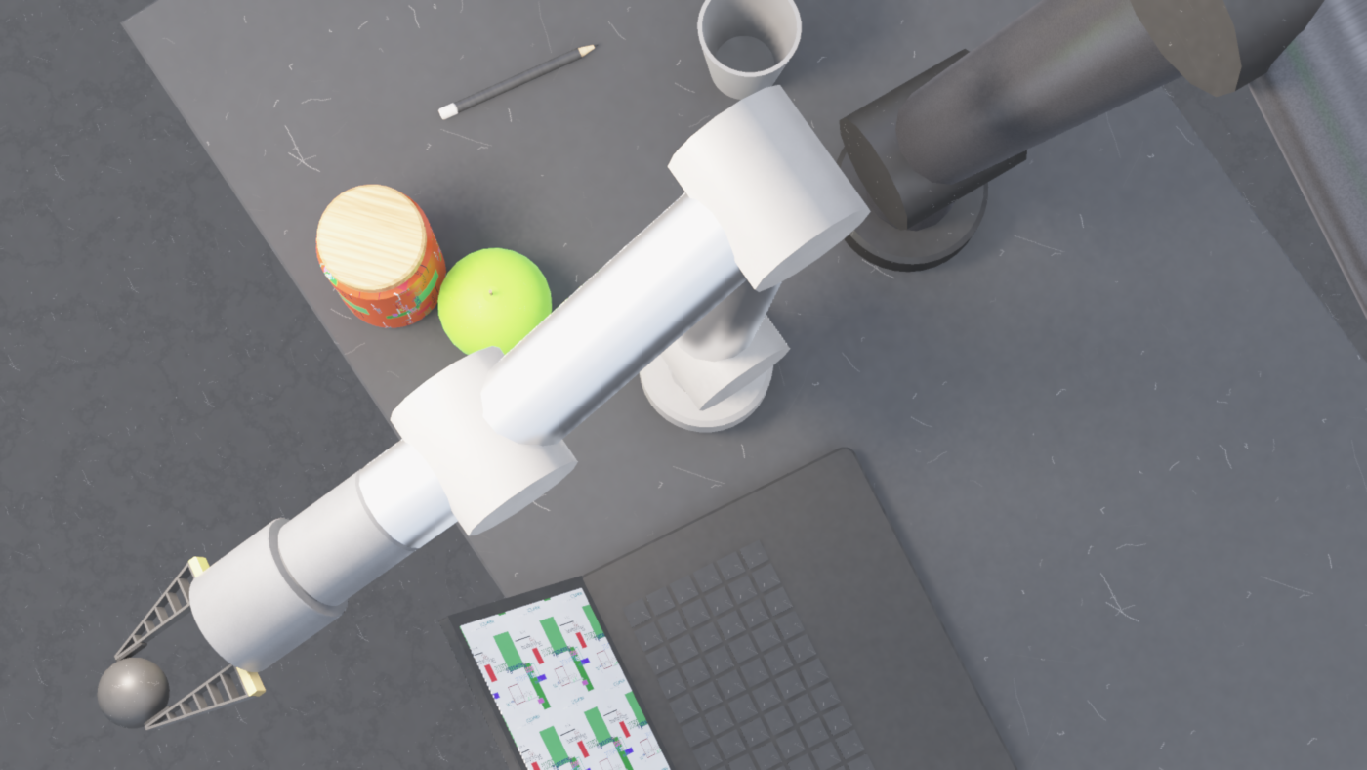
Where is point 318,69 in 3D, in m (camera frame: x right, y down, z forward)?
(-0.276, -0.238, 1.644)

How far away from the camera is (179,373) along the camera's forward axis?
2513 mm

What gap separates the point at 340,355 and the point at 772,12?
106.1 centimetres

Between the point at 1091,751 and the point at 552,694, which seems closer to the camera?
the point at 552,694

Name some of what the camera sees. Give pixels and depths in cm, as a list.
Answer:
- jar (381, 255): 148.9 cm
- pen (515, 81): 163.6 cm

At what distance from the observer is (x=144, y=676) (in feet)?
4.29

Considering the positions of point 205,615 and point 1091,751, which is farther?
point 1091,751

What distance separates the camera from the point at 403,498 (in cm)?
123.0

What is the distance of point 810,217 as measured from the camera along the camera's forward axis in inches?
43.81

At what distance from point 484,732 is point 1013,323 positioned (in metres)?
1.05

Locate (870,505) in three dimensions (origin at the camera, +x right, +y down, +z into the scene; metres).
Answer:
(0.136, 0.088, 1.585)

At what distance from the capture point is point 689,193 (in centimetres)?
114.8

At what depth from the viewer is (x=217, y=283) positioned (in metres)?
2.53

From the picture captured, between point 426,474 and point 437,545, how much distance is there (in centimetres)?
127.5

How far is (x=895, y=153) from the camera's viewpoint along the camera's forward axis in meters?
1.43

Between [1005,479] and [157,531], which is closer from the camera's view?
[1005,479]

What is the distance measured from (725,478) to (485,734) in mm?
948

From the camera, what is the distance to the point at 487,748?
2.45 metres
